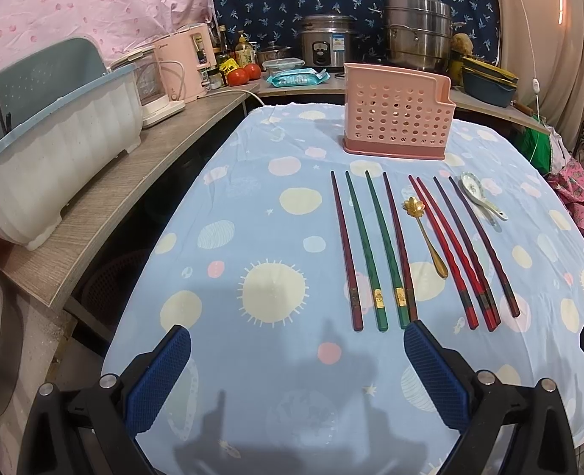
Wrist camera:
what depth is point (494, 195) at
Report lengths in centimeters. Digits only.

30.9

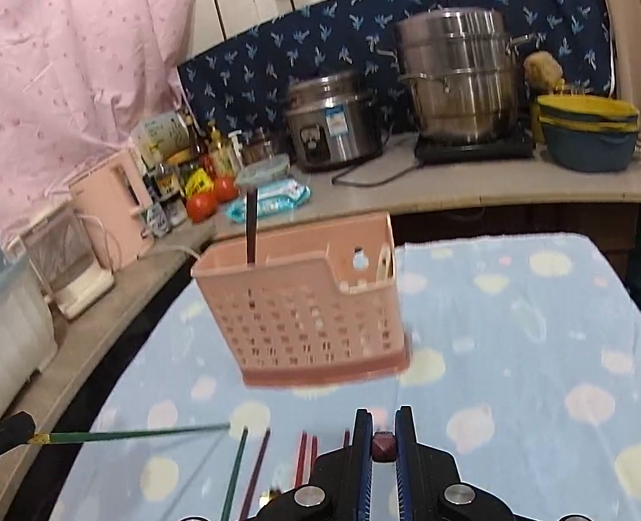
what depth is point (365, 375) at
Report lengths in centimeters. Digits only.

36.8

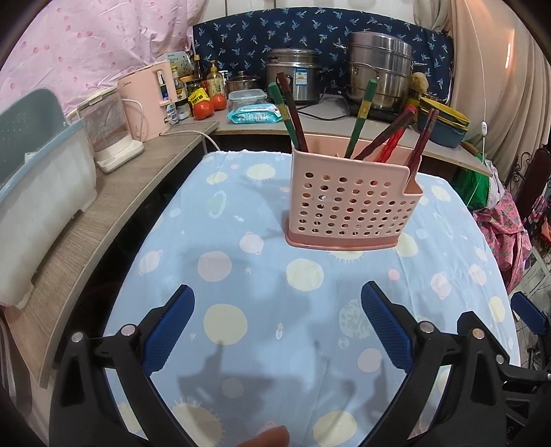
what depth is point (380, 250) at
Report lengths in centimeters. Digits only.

29.7

